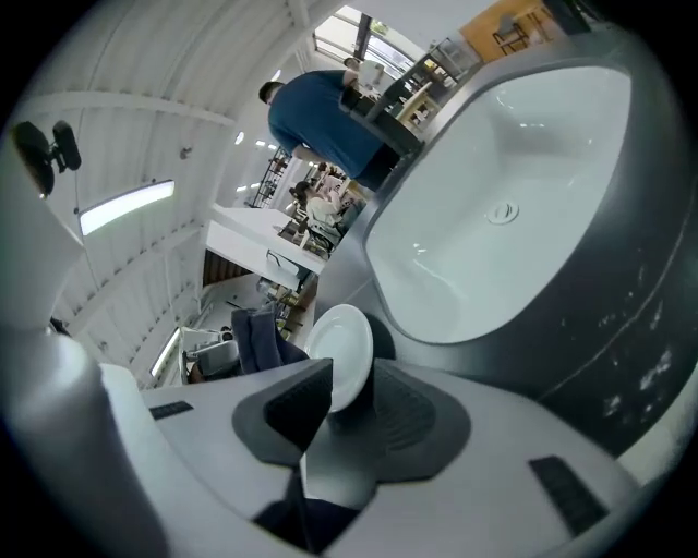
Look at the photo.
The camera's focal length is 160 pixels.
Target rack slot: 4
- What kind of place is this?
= It is a large indoor room with a white ceiling, strip lights and people in the background.
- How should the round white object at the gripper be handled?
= Hold it firmly by its rim and set it down gently, since it may be breakable.
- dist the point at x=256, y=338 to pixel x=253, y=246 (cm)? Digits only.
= 390
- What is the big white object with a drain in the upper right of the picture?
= It is a white sink basin set into a dark counter.
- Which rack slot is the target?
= Slot 4
